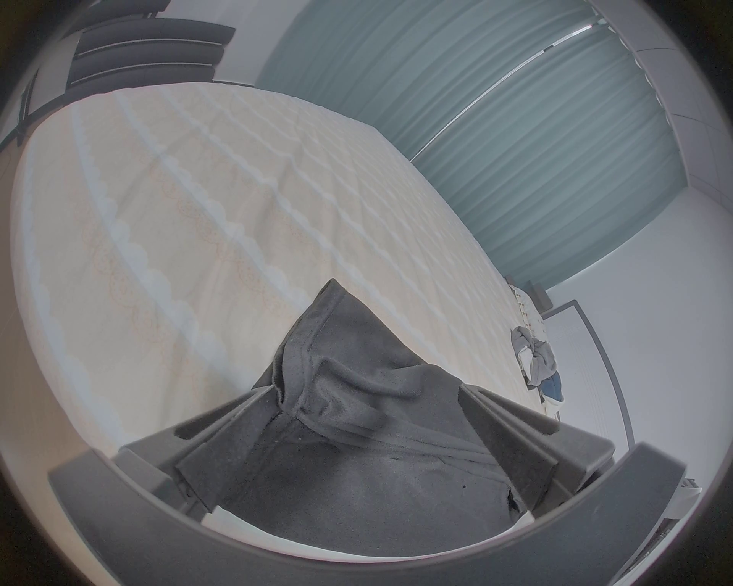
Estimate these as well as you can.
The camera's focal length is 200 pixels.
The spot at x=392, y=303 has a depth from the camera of 9.5 inches.
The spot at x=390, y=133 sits 48.8 inches from the camera.
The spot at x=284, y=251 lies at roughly 6.8 inches from the camera.
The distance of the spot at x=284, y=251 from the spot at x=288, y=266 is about 0.6 inches.
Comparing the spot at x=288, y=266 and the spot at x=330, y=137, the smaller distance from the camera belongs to the spot at x=288, y=266.
